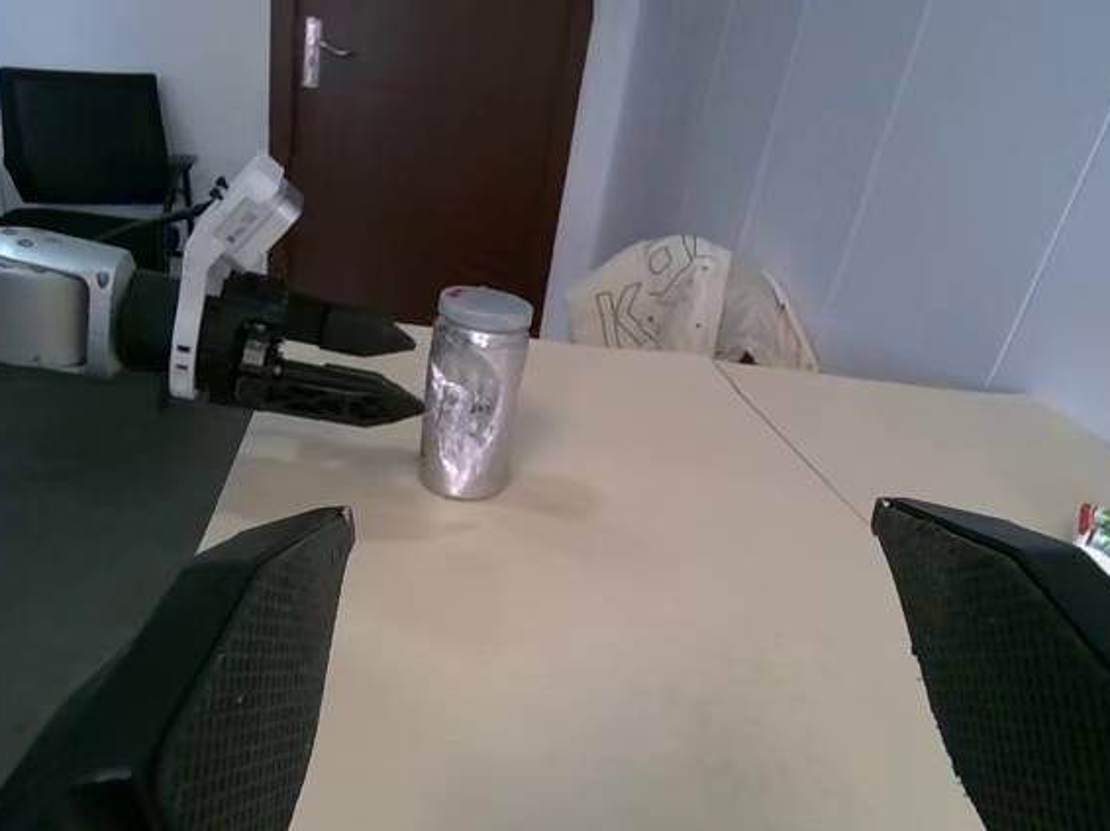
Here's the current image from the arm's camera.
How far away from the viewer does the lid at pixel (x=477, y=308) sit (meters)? 0.394 meters
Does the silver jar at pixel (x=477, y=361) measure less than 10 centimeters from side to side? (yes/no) Yes
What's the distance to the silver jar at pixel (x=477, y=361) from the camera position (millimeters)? 397 millimeters
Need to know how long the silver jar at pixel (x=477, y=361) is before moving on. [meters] 0.116 meters
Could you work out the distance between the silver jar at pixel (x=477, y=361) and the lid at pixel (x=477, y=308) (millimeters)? 27 millimeters
